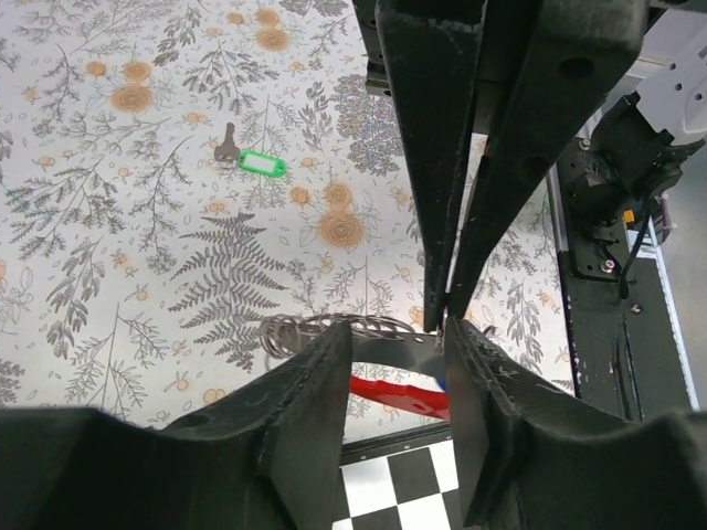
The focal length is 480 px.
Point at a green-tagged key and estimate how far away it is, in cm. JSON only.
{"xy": [260, 163], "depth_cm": 49.4}
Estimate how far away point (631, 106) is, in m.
0.432
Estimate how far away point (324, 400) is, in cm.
9.8
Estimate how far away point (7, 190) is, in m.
0.425
